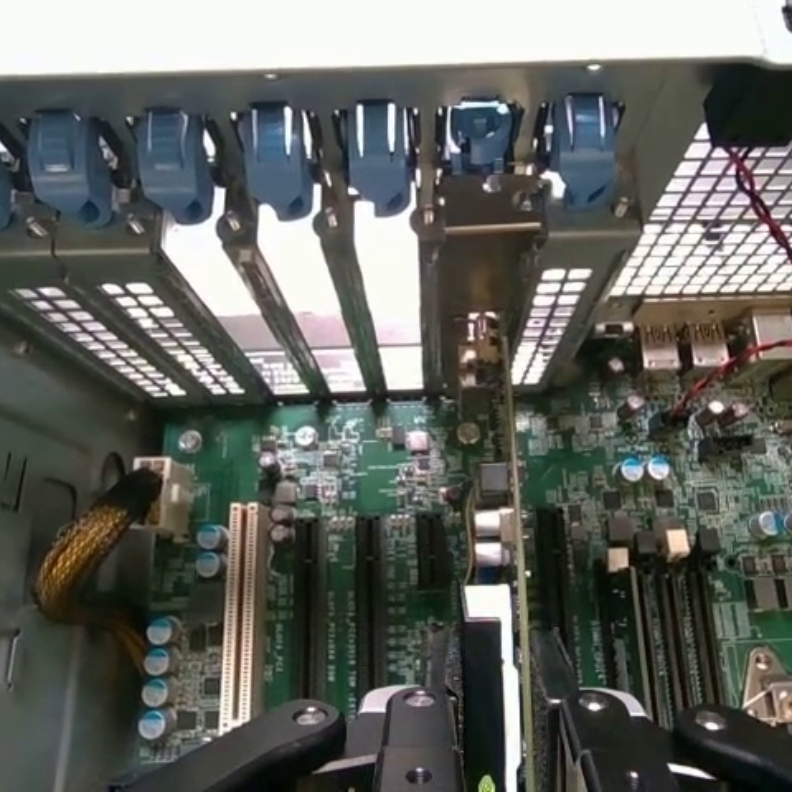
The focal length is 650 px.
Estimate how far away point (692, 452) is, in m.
0.233
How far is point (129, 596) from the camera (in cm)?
21.1
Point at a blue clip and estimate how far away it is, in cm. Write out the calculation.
Position in the image: (266, 157)
Edges: (268, 103), (286, 220)
Size in the image = sqrt((286 - 268)**2 + (220 - 103)**2) = 118 px
True size ~ 2.2 cm
Distance from the camera = focal length * true size / size in the image = 650 * 2.2 / 118 = 12.1 cm
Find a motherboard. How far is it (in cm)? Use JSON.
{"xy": [771, 545], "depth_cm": 22.4}
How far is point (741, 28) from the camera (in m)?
0.099
